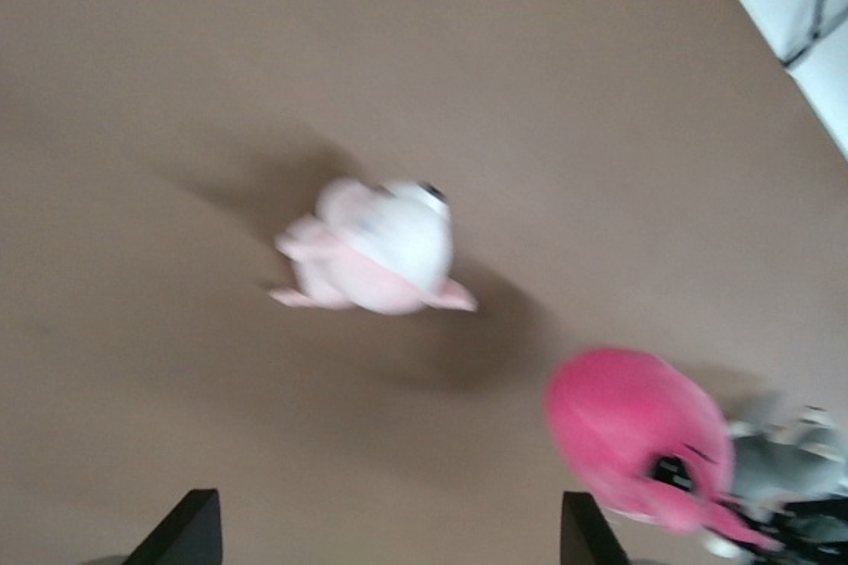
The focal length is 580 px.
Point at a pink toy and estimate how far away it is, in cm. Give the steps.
Pixel: (374, 249)
Endpoints: (373, 312), (379, 190)
Size in pixels = sqrt((379 - 373)^2 + (312 - 190)^2) = 122 px
True size ≈ 9.7 cm
Distance = focal length * true size / size in pixels = 580 * 9.7 / 122 = 46.1 cm
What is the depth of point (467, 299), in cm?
49.9
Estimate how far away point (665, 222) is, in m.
0.733
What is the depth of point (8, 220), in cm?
48.2
